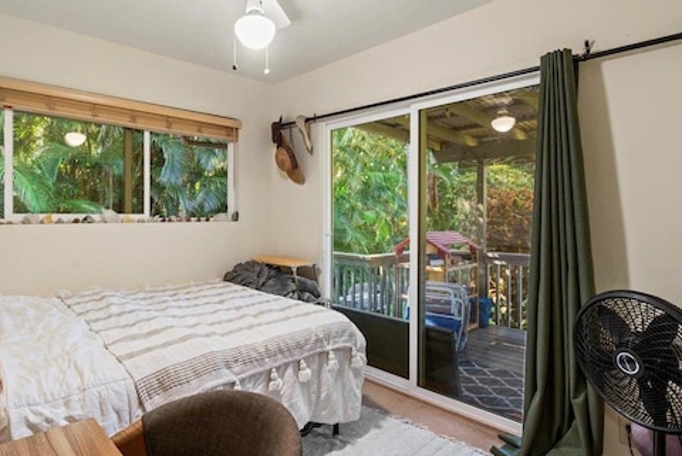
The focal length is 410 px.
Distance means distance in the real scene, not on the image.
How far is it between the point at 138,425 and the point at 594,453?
1990 millimetres

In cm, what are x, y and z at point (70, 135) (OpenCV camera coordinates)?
(-192, -65, 267)

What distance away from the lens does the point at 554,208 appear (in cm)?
210

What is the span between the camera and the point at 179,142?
10.7 ft

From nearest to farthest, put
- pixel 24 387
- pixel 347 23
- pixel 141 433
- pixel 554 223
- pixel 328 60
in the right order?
pixel 141 433 < pixel 24 387 < pixel 554 223 < pixel 347 23 < pixel 328 60

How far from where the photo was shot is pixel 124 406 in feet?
4.54

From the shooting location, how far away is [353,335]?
7.46 ft

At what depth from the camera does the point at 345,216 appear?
3.33 meters

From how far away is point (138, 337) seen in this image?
5.82 feet

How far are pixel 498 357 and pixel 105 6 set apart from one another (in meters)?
3.20

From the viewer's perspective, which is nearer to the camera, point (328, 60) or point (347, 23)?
point (347, 23)

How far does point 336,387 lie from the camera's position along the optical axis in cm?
219

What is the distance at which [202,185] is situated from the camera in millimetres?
3433

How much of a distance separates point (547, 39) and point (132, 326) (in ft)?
8.56

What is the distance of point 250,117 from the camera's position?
12.0ft

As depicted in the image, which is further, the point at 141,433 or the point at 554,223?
the point at 554,223

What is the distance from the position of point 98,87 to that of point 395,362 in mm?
2903

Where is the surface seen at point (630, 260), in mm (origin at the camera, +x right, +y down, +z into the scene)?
(1334, 148, 2048)

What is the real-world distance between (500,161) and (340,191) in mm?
1289

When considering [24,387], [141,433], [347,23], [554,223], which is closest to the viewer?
[141,433]

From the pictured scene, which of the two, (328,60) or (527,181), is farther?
(328,60)

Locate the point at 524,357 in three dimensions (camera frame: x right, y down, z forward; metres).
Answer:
(0.97, 0.69, 2.32)

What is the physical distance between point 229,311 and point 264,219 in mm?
1589
